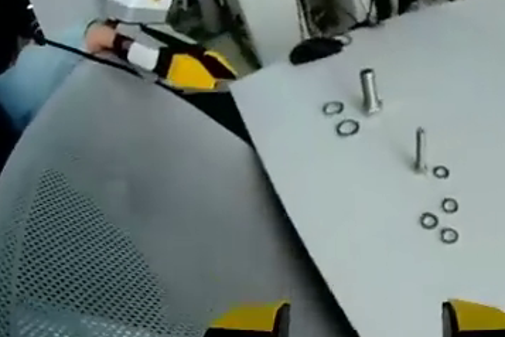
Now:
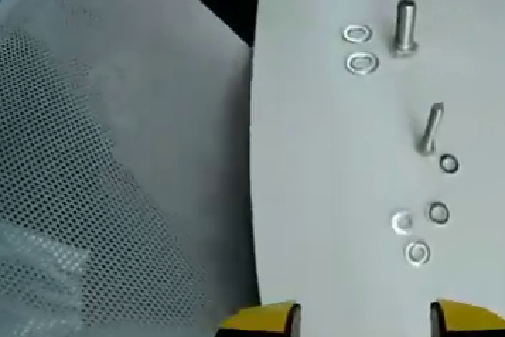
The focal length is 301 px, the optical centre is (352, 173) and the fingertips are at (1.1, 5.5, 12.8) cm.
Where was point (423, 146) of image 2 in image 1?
[418, 165]
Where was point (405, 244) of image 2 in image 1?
[436, 234]
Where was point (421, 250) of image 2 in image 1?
[450, 234]
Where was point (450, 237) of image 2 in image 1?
[467, 219]
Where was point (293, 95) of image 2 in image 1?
[305, 167]
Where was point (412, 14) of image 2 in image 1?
[372, 79]
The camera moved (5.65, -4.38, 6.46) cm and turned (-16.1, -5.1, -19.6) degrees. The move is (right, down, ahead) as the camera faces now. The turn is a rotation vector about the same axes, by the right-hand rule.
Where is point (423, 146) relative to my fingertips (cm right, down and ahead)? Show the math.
Match in image 1: (418, 165)
Lens distortion: small
With the camera's turn undone = (418, 165) rotated by (16.1, 5.1, 19.6) degrees = (463, 107)
Shift in x = 463 − 423 = 40 px
Pixels from centre = 463 − 352 = 111 px
Depth = (focal length × move right − pixels from centre × move ahead) ÷ shift = (301 × 5.65 − 111 × 6.46) ÷ 40 = (1700.65 − 717.06) ÷ 40 = 983.59 ÷ 40 = 24.6 cm
Right of the camera ≈ 6.0 cm
Down from the camera ≈ -2.2 cm
Offset = (right, down, depth) − fingertips = (6.0, -2.2, 24.6) − (1.1, 5.5, 12.8) = (4.9, -7.7, 11.8) cm
Would closing now pinch that exact spot? no
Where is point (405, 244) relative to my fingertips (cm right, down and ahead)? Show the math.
Match in image 1: (436, 234)
Lens distortion: small
With the camera's turn undone = (436, 234) rotated by (16.1, 5.1, 19.6) degrees = (451, 180)
Shift in y = 180 − 244 = -64 px
Pixels from centre = 180 − 173 = 7 px
Depth = (focal length × move down − pixels from centre × move ahead) ÷ shift = (301 × (-4.38) − 7 × 6.46) ÷ (-64) = (-1318.38 − 45.22) ÷ (-64) = -1363.6 ÷ (-64) = 21.3 cm
Right of the camera ≈ 3.9 cm
Down from the camera ≈ 5.2 cm
Offset = (right, down, depth) − fingertips = (3.9, 5.2, 21.3) − (1.1, 5.5, 12.8) = (2.8, -0.3, 8.5) cm
Would closing now pinch that exact spot? no
